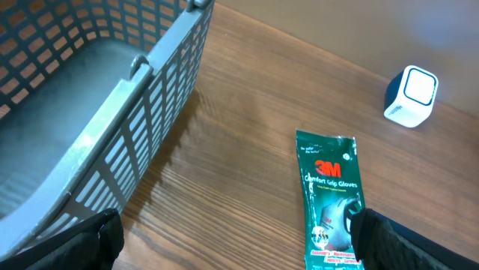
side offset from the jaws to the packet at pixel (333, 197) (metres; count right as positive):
+0.173
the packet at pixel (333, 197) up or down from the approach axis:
down
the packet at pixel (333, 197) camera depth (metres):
0.453
